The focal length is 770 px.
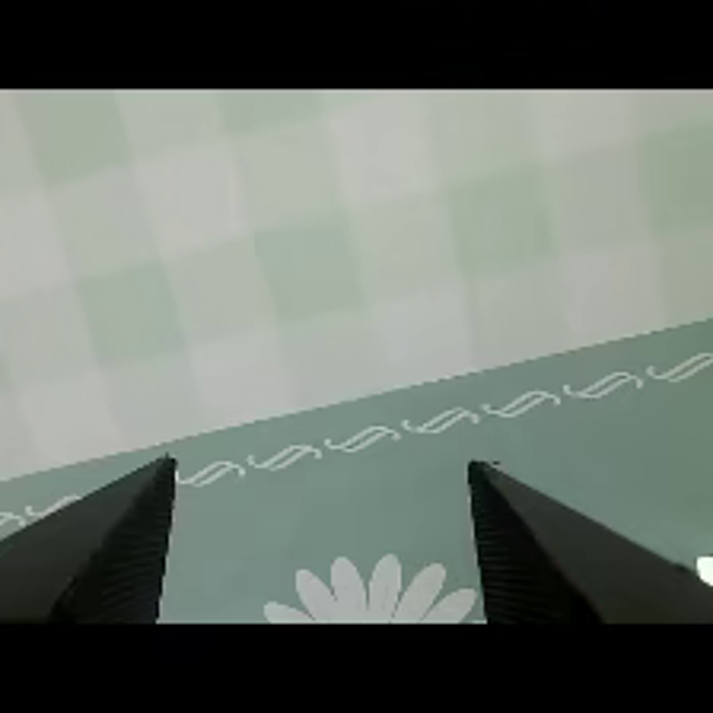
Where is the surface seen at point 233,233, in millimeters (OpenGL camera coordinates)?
(-40, 55, -313)

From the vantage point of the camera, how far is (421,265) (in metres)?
0.313

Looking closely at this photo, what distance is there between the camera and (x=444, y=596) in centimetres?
35.2

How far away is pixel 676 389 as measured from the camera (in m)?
0.324

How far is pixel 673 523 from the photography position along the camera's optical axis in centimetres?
33.9

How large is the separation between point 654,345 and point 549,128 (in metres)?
0.100

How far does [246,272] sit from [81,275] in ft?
0.228

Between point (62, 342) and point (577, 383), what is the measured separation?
22.1 cm

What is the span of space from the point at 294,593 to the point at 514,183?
0.676ft

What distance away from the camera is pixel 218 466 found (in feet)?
1.114

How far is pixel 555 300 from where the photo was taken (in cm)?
31.5

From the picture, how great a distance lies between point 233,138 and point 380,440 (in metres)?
0.140

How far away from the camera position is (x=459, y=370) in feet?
1.065

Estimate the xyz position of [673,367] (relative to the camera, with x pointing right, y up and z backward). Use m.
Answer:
(0.143, 0.000, -0.321)

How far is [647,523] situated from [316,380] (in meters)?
0.161

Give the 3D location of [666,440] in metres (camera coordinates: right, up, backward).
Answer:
(0.144, -0.031, -0.330)

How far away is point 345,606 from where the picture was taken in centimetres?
35.5

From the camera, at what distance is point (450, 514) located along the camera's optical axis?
0.342 m
